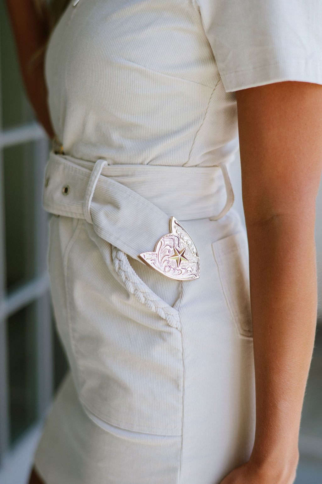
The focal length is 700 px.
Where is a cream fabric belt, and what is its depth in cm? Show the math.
Pixel: (139, 205)
Edge pixels: (44, 185), (223, 215)
Apparent span = sqrt((223 - 44)^2 + (215 - 185)^2) = 181 px
Actual span: about 19.4 cm
Depth = focal length * actual span / apparent span = 700 * 19.4 / 181 = 75.0 cm
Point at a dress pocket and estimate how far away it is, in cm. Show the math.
Pixel: (121, 341)
Edge pixels: (80, 220), (157, 434)
Apparent span = sqrt((157 - 80)^2 + (434 - 220)^2) = 227 px
Actual span: about 23.9 cm
Depth = focal length * actual span / apparent span = 700 * 23.9 / 227 = 73.7 cm
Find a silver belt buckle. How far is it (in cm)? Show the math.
Pixel: (174, 254)
Edge pixels: (163, 235), (188, 280)
Apparent span = sqrt((188 - 163)^2 + (280 - 235)^2) = 51 px
Actual span: about 5.3 cm
Depth = focal length * actual span / apparent span = 700 * 5.3 / 51 = 72.7 cm
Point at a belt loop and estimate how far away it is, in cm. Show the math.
Pixel: (92, 187)
Edge pixels: (85, 218), (99, 159)
Apparent span = sqrt((99 - 85)^2 + (218 - 159)^2) = 61 px
Actual span: about 6.4 cm
Depth = focal length * actual span / apparent span = 700 * 6.4 / 61 = 73.4 cm
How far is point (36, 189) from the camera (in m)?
1.597
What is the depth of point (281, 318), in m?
0.695
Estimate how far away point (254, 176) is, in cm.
69.8
